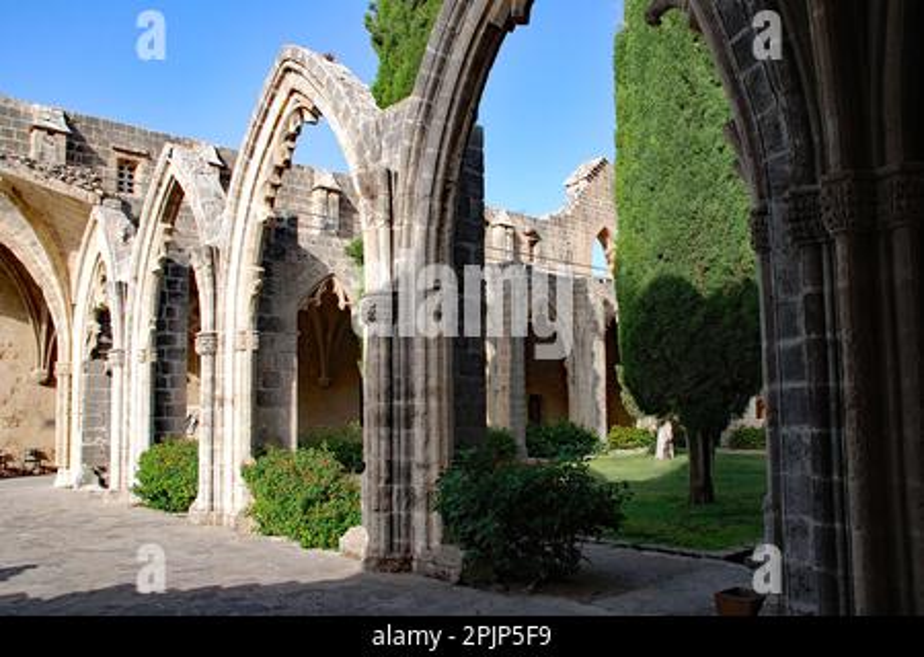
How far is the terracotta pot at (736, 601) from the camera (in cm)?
440.6
